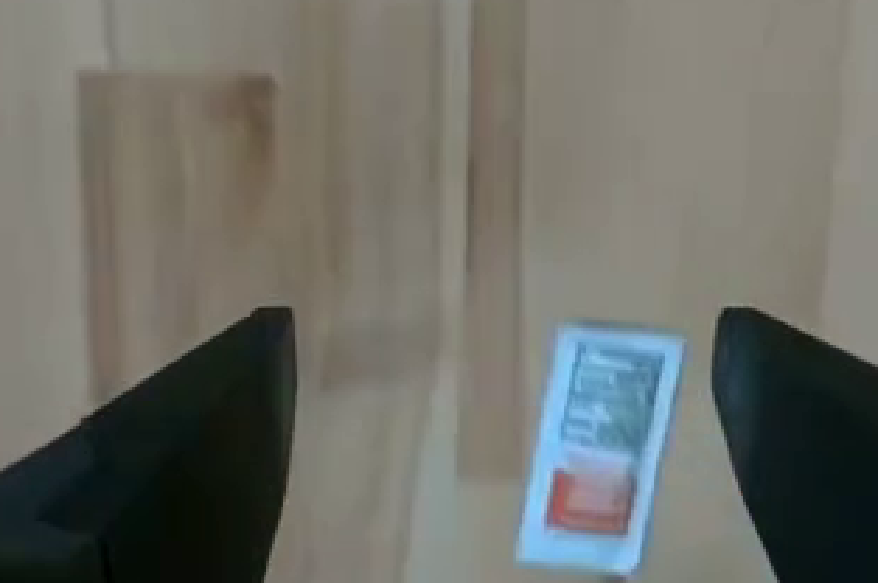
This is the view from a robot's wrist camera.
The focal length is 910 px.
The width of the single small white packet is 32 millimetres.
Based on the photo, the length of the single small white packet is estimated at 64 millimetres.
